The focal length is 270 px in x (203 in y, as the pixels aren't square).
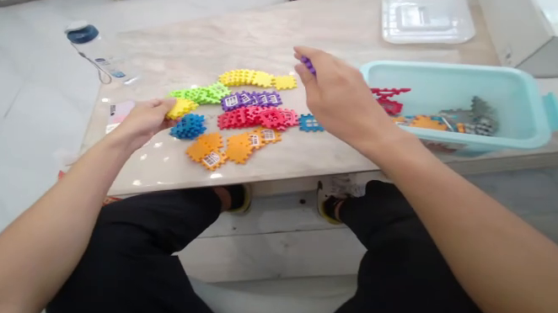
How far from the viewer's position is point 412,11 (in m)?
0.662

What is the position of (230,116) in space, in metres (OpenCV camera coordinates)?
(-0.109, -0.116, 0.567)

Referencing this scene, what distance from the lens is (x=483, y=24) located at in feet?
2.127

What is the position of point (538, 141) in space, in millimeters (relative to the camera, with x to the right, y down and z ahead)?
(337, -33, 412)

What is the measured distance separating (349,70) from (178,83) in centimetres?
49.6

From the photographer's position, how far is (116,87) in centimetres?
65.8

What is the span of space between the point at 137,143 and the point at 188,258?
2.214ft

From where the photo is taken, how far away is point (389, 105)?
0.564m

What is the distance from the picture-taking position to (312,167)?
0.551 metres

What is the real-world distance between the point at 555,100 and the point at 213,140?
0.554 metres

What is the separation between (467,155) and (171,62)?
712 mm

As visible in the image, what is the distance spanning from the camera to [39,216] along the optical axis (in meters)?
0.260

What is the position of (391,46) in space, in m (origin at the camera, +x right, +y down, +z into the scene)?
(0.273, -0.359, 0.646)

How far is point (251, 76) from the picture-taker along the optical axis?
1.958 ft

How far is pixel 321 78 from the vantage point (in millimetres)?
280

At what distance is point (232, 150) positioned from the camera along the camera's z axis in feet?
1.777
